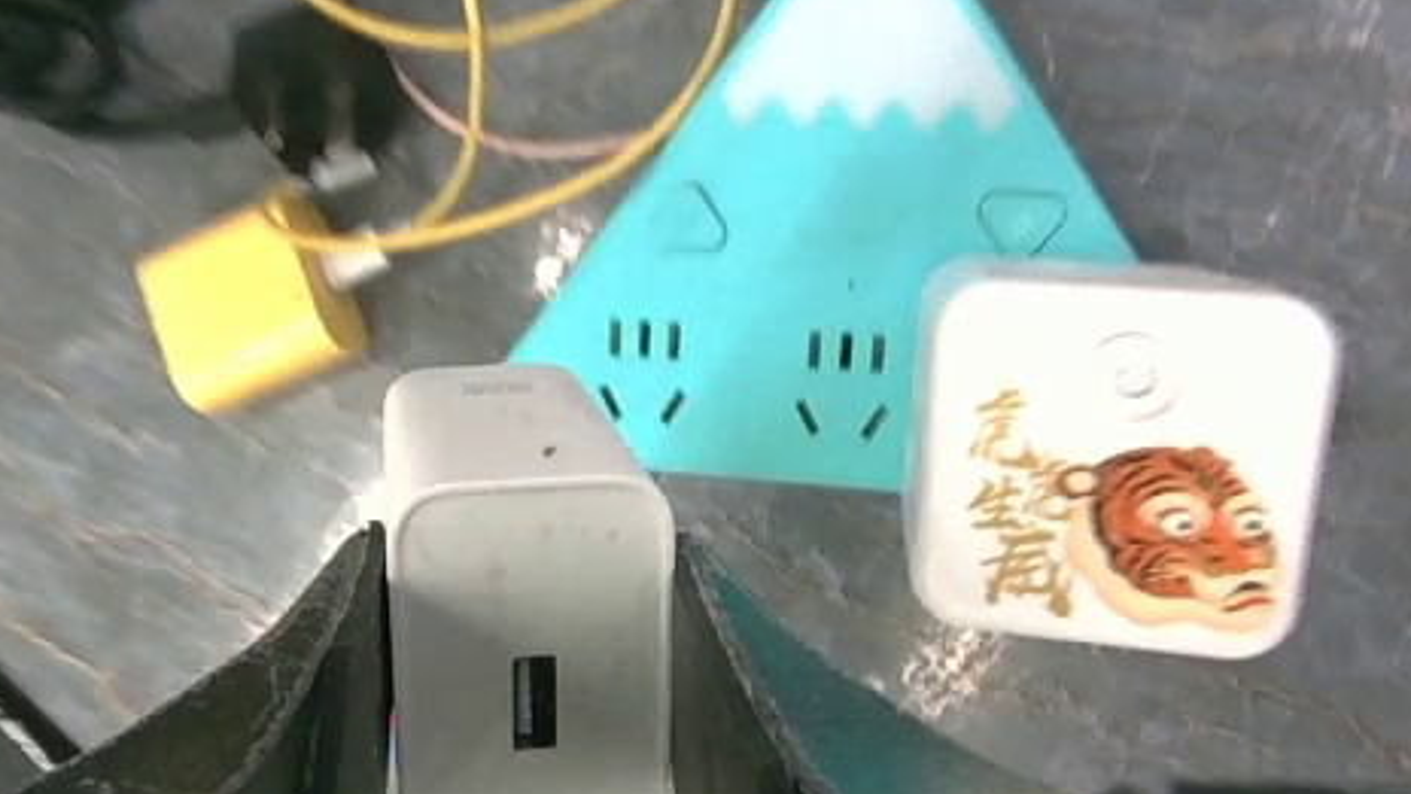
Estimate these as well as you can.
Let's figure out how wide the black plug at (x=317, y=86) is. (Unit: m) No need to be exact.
Somewhere near 0.04 metres.
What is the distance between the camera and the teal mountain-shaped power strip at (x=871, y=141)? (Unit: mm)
235 millimetres.
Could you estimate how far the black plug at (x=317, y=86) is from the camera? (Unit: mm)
About 280 millimetres.
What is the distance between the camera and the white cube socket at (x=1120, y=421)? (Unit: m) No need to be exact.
Maybe 0.18 metres.
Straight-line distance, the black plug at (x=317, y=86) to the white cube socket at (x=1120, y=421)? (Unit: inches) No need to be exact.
Roughly 7 inches.
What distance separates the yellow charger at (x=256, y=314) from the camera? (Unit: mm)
Roughly 284 millimetres.
